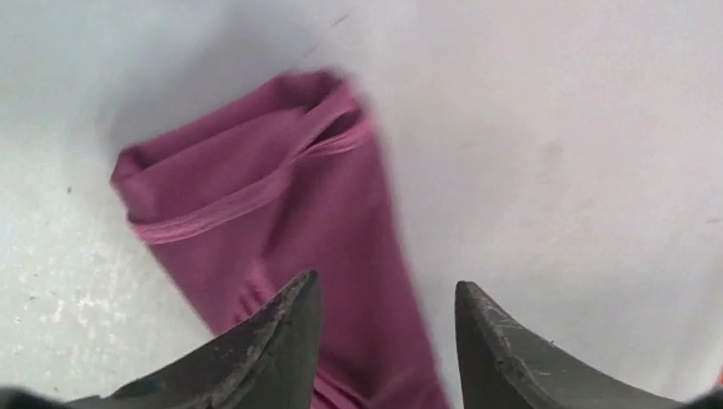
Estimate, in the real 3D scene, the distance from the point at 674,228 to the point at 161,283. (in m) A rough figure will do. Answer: about 0.37m
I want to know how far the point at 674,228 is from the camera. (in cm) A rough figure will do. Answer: about 39cm
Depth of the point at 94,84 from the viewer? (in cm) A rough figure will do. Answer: about 16cm
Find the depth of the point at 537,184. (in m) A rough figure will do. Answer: about 0.29m
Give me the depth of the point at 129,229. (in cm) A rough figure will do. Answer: about 18cm
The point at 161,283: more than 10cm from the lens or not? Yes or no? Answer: yes
